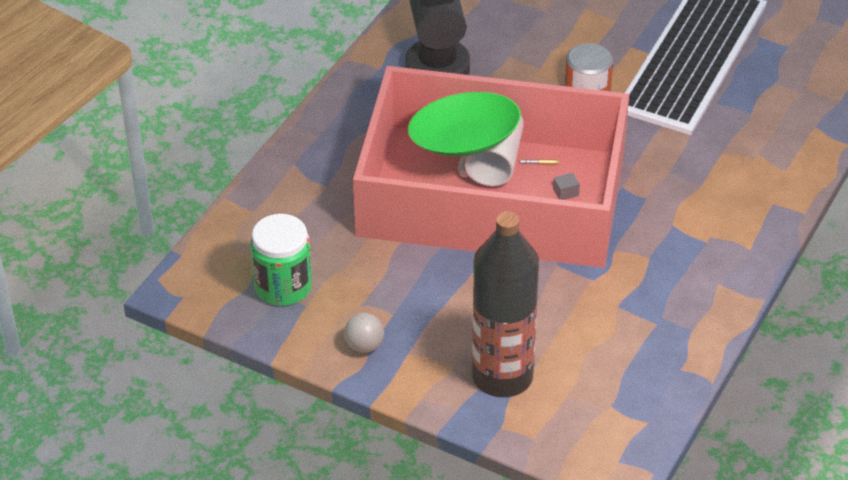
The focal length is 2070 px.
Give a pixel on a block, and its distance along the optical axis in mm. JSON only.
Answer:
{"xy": [566, 186], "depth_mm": 3176}

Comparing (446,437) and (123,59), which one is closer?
(446,437)

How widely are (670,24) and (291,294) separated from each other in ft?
2.858

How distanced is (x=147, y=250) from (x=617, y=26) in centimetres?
111.2

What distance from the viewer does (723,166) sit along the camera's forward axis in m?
3.246

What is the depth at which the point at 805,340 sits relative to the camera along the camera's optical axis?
3893 mm

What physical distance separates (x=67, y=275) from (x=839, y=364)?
1.483 metres

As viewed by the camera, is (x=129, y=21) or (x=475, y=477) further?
(x=129, y=21)

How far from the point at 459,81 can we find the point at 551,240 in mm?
316

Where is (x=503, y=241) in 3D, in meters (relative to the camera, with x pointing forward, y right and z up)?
(2.735, 0.105, -0.002)

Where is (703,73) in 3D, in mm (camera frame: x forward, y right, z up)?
(3376, 455, 271)

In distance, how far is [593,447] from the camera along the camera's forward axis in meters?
2.855

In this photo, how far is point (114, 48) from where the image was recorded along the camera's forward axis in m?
3.789

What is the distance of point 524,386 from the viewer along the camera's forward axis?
2.919m

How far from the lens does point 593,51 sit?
3.273 meters

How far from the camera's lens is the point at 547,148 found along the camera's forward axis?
327.3 cm

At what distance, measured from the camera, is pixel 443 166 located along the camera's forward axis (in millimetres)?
3246

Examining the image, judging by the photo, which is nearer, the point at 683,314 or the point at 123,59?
the point at 683,314

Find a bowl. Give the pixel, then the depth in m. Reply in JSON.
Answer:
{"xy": [464, 123], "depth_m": 3.192}
